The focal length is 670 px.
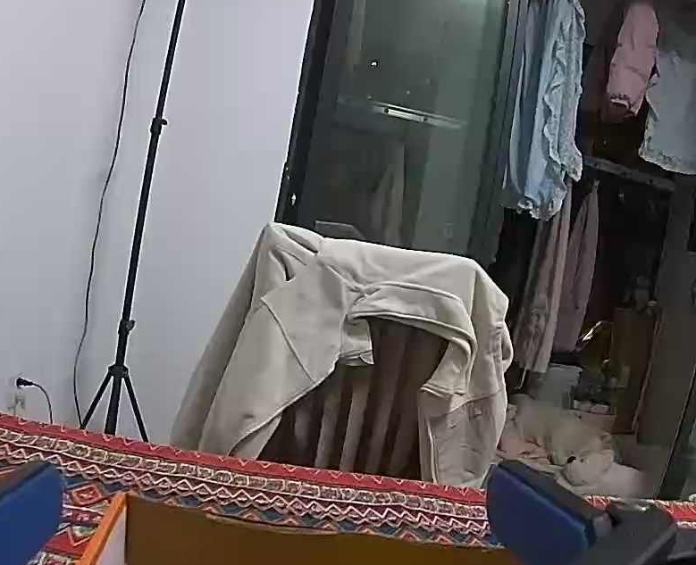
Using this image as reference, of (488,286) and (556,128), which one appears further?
(556,128)

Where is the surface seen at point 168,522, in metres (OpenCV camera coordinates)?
(-0.117, 0.160, 0.413)

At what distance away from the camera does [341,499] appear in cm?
63.8

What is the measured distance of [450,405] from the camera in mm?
1252

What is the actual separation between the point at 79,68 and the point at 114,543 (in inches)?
55.84

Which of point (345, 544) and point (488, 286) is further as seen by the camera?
point (488, 286)

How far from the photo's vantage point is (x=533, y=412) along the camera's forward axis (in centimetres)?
354.4

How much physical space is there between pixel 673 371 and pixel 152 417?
296.2 cm

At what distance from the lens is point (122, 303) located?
1.796m

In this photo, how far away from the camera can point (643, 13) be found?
2582 millimetres

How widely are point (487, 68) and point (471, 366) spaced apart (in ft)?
4.092

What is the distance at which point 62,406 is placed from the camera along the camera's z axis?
1711 mm

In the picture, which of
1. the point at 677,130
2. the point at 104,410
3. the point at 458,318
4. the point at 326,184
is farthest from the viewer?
the point at 677,130

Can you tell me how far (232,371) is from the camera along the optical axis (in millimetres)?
1190

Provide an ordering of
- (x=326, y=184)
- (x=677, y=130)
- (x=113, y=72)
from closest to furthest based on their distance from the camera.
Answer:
(x=113, y=72) → (x=326, y=184) → (x=677, y=130)

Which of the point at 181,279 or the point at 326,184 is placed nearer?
the point at 181,279

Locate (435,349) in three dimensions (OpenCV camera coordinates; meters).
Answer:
(0.168, 0.127, 1.271)

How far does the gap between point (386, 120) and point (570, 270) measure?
162.1 cm

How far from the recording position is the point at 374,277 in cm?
125.0

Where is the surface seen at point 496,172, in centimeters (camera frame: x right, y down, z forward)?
(48.6, -35.7, 212.8)

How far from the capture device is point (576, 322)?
10.910ft

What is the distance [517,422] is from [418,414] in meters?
2.425

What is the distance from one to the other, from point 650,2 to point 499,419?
2.283m
